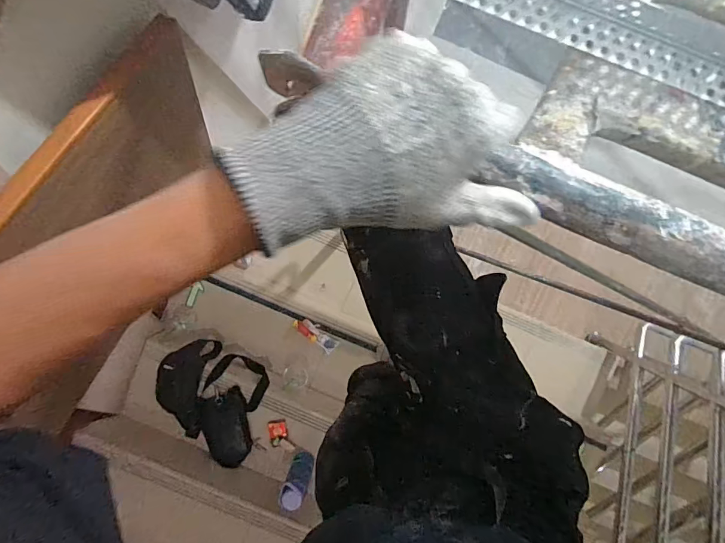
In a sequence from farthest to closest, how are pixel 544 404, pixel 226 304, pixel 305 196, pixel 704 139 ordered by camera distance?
pixel 226 304
pixel 544 404
pixel 704 139
pixel 305 196

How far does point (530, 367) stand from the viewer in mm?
1808

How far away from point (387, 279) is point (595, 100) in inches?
11.49

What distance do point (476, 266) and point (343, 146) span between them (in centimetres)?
170.0

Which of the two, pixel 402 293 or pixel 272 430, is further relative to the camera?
pixel 272 430

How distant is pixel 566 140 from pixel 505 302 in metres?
1.797

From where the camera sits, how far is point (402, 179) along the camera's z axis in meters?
0.232

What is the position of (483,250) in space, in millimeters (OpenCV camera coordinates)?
(550, -95, 1920)

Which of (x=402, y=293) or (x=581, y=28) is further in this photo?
(x=402, y=293)

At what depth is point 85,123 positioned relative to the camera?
79.9cm

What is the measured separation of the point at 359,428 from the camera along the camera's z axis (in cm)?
71.3

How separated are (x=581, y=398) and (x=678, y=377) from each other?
17.33 inches

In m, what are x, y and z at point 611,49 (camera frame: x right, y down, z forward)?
(0.157, -0.140, 0.268)

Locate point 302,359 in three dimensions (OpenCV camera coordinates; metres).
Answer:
(-0.242, 0.351, 1.691)

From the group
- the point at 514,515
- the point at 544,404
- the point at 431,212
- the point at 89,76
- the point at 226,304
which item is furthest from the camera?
the point at 226,304

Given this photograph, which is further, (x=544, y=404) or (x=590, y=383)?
(x=590, y=383)

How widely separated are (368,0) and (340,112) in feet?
0.344

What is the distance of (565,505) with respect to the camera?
0.530 metres

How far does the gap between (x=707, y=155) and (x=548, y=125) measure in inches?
4.04

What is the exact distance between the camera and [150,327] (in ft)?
4.964

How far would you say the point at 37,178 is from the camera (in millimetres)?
728

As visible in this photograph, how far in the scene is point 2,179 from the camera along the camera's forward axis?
0.712 metres

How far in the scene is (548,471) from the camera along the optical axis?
0.542 metres
